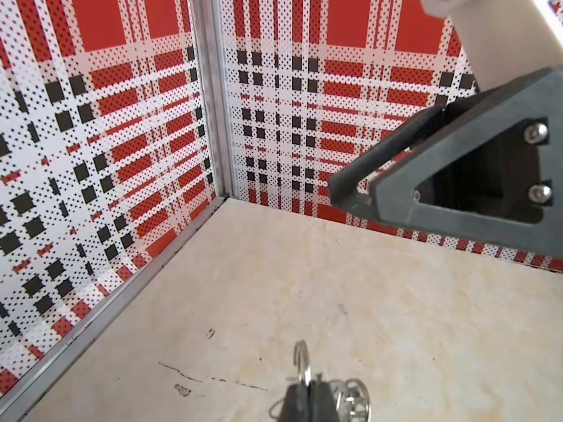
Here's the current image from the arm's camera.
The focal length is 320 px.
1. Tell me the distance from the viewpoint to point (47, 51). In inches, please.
About 15.4 inches.
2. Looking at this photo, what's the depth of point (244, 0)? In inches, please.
About 22.4 inches.
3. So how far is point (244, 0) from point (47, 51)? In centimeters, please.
Just about 31.7 centimeters.
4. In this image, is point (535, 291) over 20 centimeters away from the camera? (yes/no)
yes
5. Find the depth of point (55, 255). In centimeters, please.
Somewhere near 46.3 centimeters.
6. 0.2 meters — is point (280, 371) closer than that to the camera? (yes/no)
no
